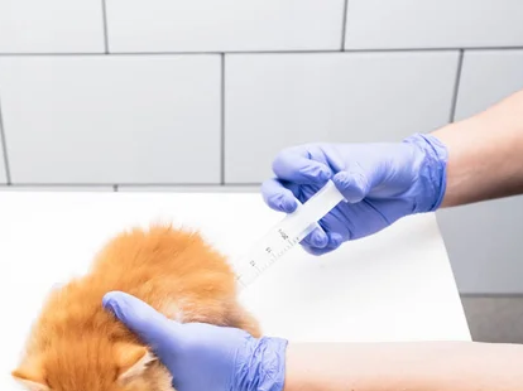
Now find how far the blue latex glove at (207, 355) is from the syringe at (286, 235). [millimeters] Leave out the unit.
188
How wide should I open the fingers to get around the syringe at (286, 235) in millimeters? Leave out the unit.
26
